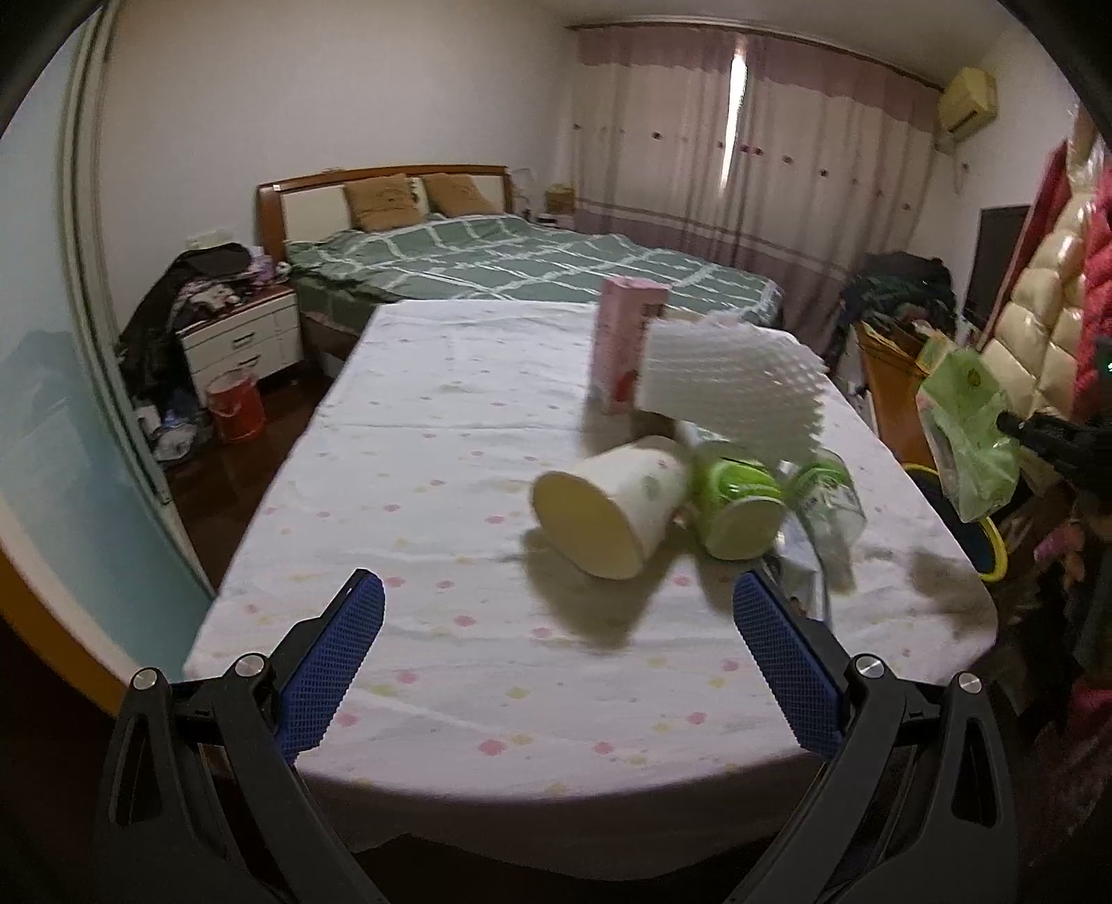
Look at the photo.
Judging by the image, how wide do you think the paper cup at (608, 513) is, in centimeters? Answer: 9.3
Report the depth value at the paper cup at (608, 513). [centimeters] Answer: 22.4
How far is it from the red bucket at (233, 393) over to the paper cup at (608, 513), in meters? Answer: 1.779
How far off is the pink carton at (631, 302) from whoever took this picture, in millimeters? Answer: 349
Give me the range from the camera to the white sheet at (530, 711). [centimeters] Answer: 18.7
